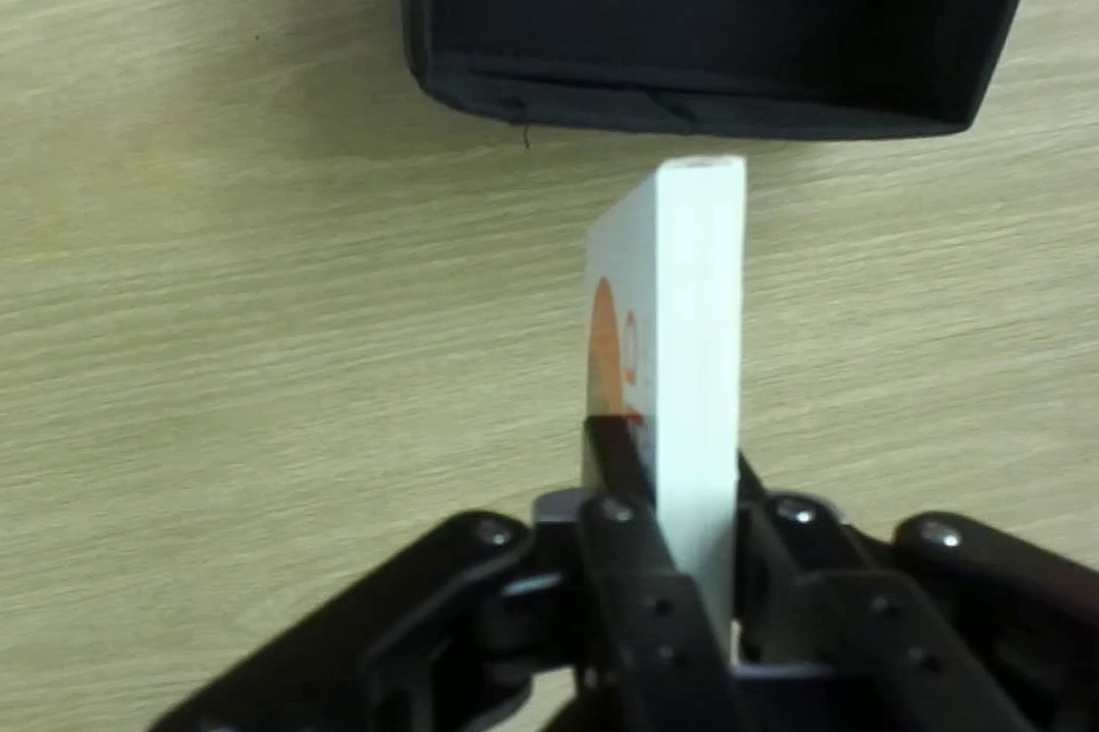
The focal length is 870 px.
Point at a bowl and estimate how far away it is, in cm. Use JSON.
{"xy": [706, 25], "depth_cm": 29.2}
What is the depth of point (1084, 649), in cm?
10.2
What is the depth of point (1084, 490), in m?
0.397
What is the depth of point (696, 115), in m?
0.286
